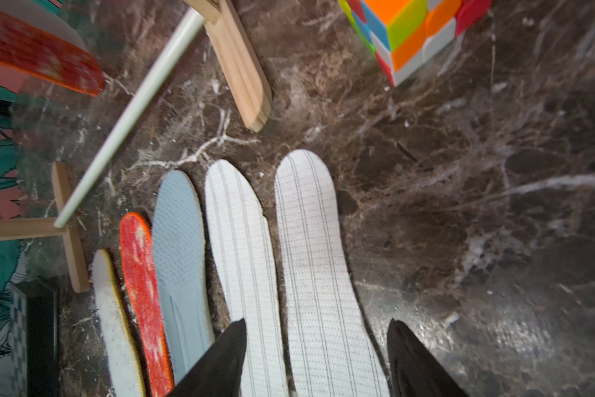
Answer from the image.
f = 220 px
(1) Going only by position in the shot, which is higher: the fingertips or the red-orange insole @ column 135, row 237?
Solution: the red-orange insole @ column 135, row 237
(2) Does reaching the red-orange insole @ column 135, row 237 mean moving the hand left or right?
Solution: left
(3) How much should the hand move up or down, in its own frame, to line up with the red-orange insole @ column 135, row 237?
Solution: down 6.9 cm
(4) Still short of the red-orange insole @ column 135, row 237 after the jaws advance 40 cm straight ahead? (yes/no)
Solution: no
